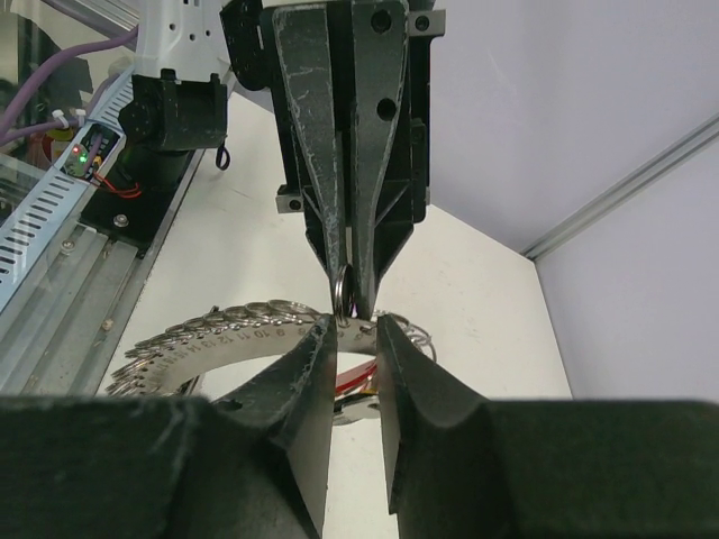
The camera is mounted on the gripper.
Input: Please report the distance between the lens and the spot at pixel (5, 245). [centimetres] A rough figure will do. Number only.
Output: 38
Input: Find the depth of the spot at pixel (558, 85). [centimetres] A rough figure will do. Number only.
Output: 72
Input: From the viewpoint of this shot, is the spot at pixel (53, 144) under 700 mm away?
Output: Yes.
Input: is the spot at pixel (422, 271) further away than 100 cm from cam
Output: No.
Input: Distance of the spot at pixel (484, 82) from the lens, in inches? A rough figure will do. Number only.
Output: 28
